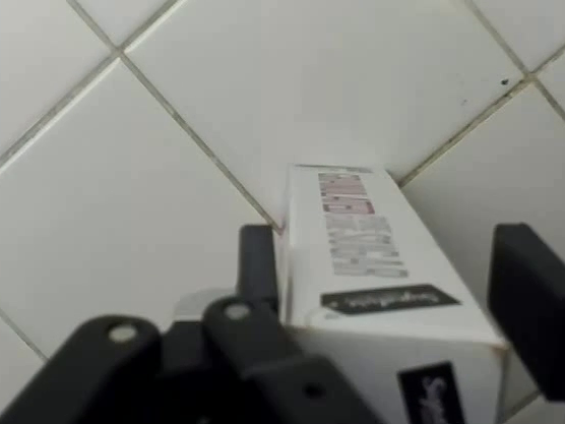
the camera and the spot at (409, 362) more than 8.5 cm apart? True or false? true
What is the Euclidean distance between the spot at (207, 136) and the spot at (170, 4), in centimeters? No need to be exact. 5 cm
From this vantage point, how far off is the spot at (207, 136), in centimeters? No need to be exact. 29 cm
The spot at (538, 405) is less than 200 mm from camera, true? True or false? false
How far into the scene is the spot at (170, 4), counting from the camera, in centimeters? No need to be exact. 28 cm
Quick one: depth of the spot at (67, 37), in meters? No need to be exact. 0.28 m
